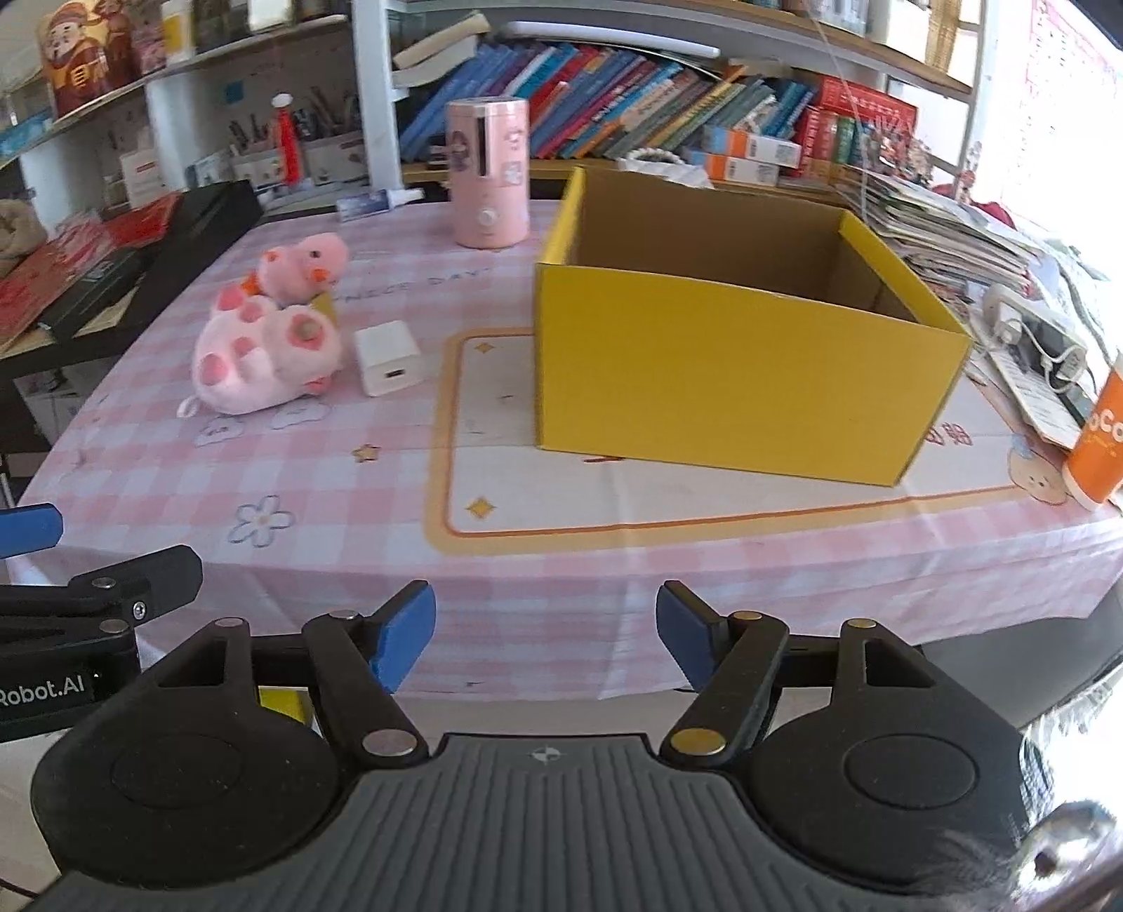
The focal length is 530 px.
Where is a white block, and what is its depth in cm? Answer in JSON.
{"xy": [387, 353], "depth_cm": 33.5}
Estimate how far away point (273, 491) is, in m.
0.282
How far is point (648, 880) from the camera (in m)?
0.036
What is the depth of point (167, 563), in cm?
12.6
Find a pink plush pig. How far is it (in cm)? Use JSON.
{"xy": [259, 356], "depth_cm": 29.3}
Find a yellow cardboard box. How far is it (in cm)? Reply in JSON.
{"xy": [707, 327], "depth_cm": 23.2}
